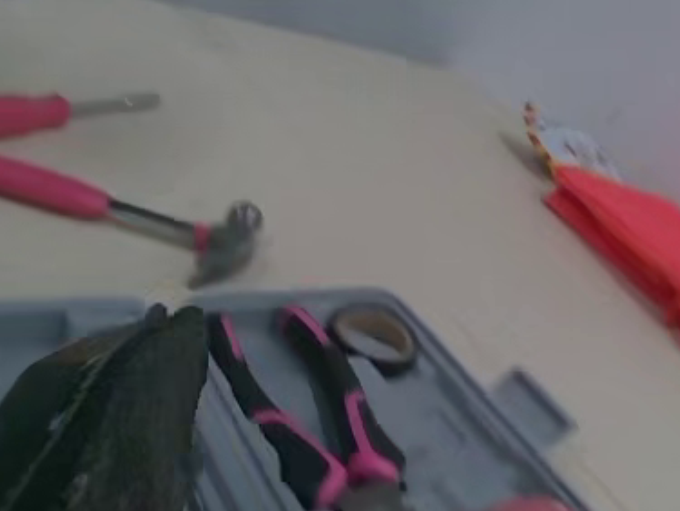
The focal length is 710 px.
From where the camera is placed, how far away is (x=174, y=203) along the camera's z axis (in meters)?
0.40

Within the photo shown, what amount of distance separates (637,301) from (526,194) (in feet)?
0.51

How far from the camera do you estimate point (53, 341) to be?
0.27m

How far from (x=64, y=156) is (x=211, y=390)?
0.20 meters

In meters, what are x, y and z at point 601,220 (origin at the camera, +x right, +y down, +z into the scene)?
(0.223, -0.029, 0.592)

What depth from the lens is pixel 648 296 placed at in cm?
53.0

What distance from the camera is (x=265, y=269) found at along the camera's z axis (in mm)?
374

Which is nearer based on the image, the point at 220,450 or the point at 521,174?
the point at 220,450

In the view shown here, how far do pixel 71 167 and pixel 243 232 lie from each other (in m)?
0.10

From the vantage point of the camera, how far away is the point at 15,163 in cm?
35.7

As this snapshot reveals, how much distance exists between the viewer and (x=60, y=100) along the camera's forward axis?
425 mm

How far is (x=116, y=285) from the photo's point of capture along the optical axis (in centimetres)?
32.1

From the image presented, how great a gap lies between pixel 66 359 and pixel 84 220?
0.983 feet

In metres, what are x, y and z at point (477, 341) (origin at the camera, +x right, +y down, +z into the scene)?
(0.075, 0.048, 0.386)

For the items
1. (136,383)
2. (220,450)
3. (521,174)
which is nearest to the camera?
(136,383)

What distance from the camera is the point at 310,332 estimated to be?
0.30 meters

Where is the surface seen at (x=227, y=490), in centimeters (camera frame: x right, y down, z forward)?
(-3.4, 7.2, 22.2)

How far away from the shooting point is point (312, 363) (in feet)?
0.98

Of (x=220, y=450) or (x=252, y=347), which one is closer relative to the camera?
(x=220, y=450)

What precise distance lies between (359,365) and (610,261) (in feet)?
1.11

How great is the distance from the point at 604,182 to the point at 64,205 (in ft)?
1.61

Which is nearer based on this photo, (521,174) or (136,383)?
(136,383)

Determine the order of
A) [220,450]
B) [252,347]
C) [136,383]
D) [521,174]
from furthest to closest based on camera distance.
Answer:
[521,174]
[252,347]
[220,450]
[136,383]
